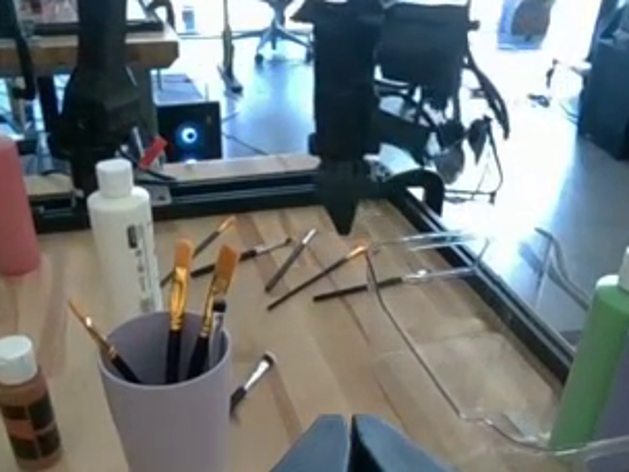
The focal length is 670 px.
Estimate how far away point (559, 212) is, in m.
2.832
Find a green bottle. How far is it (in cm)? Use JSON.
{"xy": [625, 297], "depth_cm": 41.2}
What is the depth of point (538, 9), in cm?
475.7
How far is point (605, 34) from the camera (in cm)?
352.9
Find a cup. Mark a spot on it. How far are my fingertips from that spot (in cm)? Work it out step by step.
Where the fingertips would meet: pixel (361, 447), depth ≈ 10.9 cm
Cup: pixel (170, 419), depth ≈ 37.1 cm
Forward = object depth - fingertip depth = 37.1 - 10.9 = 26.2 cm
Right of the fingertips ≈ -8.0 cm
Down from the fingertips ≈ 2.9 cm
Total distance = sqrt(forward^2 + right^2 + down^2) = sqrt(26.2^2 + (-8.0)^2 + 2.9^2) = 27.5 cm
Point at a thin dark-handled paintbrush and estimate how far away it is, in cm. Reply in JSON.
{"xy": [110, 352], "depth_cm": 38.4}
